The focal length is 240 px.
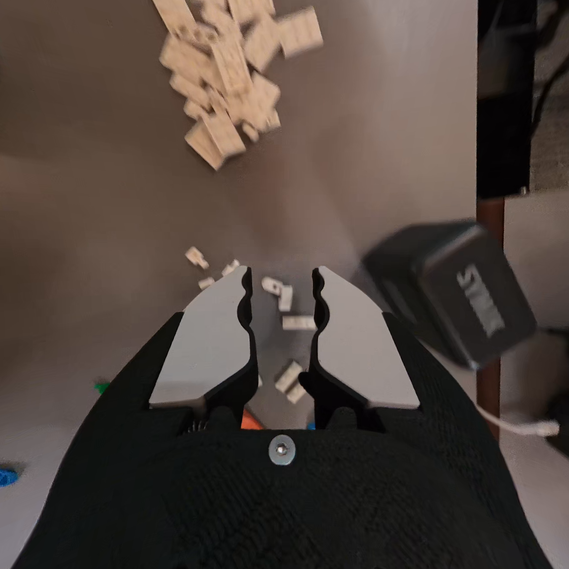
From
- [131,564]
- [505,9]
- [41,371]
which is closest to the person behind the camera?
[131,564]

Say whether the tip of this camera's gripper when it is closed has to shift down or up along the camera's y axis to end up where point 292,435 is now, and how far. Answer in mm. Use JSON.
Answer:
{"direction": "down", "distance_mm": 41}

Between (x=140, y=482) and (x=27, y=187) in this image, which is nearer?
(x=140, y=482)

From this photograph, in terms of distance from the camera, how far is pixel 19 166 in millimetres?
148

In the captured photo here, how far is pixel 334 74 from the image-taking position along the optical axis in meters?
0.15

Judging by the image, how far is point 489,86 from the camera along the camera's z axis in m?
0.20

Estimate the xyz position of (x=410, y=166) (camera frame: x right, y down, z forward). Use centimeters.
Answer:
(8.5, -8.0, 16.2)

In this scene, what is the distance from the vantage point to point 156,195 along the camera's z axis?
15.6cm

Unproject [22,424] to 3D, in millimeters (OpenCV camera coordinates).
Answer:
(-196, 105, 179)

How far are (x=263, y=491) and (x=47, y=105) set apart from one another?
223mm

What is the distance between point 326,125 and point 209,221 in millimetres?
99

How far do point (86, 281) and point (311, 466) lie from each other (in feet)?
0.61

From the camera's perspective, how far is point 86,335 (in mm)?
170

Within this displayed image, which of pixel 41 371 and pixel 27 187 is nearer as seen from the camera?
pixel 27 187

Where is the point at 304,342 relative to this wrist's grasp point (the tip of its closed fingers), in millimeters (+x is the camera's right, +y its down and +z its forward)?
(16, 52, 37)

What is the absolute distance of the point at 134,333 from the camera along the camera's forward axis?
0.17 metres

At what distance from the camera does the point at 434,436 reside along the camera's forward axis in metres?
0.06

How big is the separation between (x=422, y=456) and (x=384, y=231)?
146 millimetres

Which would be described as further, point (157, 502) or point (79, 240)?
point (79, 240)

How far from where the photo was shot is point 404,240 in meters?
0.14

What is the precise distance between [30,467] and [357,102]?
1.174 ft

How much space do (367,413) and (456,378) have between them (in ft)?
0.60

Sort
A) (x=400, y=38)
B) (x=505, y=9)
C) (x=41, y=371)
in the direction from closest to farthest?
(x=400, y=38) → (x=41, y=371) → (x=505, y=9)

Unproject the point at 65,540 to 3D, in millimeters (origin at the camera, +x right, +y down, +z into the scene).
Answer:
(-37, 43, 40)

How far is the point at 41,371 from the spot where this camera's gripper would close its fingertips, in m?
0.19

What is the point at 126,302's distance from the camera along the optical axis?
0.17 metres

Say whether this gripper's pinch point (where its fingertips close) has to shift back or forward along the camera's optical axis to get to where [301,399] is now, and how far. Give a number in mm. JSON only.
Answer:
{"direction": "forward", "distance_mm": 46}
